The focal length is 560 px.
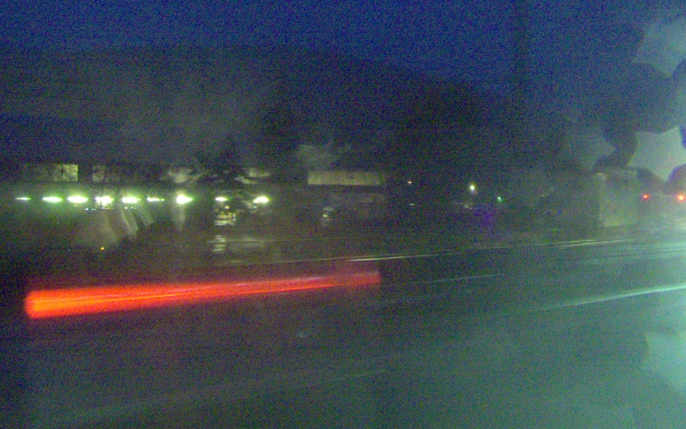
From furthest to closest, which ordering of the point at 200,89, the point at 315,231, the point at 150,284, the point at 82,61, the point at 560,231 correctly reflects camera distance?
the point at 560,231 > the point at 150,284 > the point at 315,231 > the point at 200,89 > the point at 82,61

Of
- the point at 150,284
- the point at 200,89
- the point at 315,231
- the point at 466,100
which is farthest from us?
the point at 466,100

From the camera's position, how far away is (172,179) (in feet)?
7.11

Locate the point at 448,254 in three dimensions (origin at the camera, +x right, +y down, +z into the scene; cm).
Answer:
(140, 52, 789)

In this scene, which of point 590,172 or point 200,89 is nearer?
point 200,89

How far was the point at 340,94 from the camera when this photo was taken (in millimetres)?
2592

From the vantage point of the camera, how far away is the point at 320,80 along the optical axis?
2.52m

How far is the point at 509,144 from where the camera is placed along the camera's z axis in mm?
21556

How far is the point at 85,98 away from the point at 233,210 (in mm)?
702

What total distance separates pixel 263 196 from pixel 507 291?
7257 millimetres

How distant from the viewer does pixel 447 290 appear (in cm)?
889

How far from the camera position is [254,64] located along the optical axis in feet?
7.71

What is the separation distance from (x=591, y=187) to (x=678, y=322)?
77.0 m

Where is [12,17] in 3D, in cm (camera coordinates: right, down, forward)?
(-112, -64, 175)

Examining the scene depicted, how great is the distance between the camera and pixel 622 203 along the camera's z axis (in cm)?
1188

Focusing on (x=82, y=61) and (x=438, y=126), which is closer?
(x=82, y=61)

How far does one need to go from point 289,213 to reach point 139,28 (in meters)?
0.98

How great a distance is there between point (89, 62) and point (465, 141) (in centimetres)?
6189

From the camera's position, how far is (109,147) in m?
1.98

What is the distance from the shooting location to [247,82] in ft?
7.63

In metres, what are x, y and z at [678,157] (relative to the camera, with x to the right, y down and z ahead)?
(19.11, -3.21, 34.77)

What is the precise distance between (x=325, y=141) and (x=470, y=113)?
199ft
